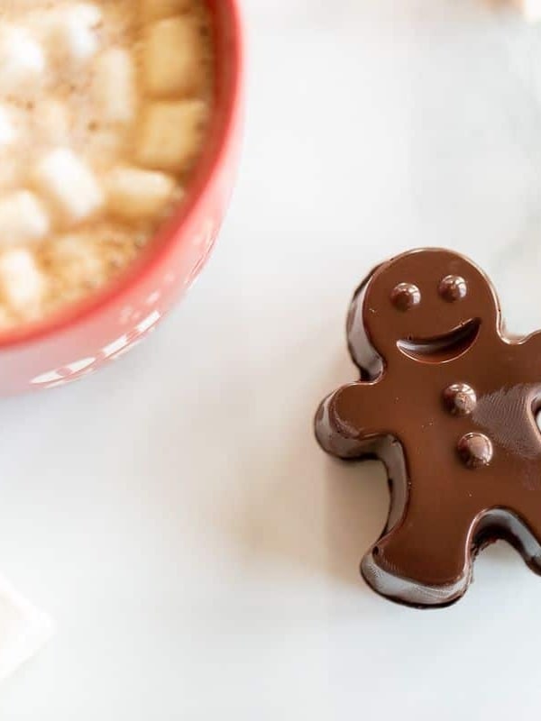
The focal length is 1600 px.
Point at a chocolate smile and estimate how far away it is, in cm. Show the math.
Position in the image: (442, 344)
Opposite edges: (404, 354), (478, 333)
Span in the image = sqrt((478 - 404)**2 + (354 - 333)**2) = 77 px
True span ~ 1.7 cm
Distance = focal length * true span / span in the image = 1600 * 1.7 / 77 = 35.3 cm
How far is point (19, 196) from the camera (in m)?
0.318
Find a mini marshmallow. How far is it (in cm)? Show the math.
Position in the image: (172, 59)
Opposite edges: (170, 96), (175, 17)
Span in the image = sqrt((175 - 170)**2 + (96 - 17)**2) = 79 px
True span ~ 1.6 cm
Distance = focal length * true span / span in the image = 1600 * 1.6 / 79 = 32.4 cm
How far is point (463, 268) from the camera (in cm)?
34.8
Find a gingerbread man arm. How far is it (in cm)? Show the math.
Position in the image: (353, 420)
Opposite edges: (325, 450), (383, 384)
Span in the image = sqrt((383 - 325)**2 + (450 - 384)**2) = 88 px
True span ~ 1.9 cm
Distance = focal length * true span / span in the image = 1600 * 1.9 / 88 = 34.5 cm
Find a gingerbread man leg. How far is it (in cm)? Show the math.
Position in the image: (422, 556)
Opposite edges: (380, 594), (465, 515)
Span in the image = sqrt((465 - 380)**2 + (594 - 515)**2) = 116 px
True span ~ 2.4 cm
Distance = focal length * true span / span in the image = 1600 * 2.4 / 116 = 33.1 cm
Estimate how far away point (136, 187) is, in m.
0.317
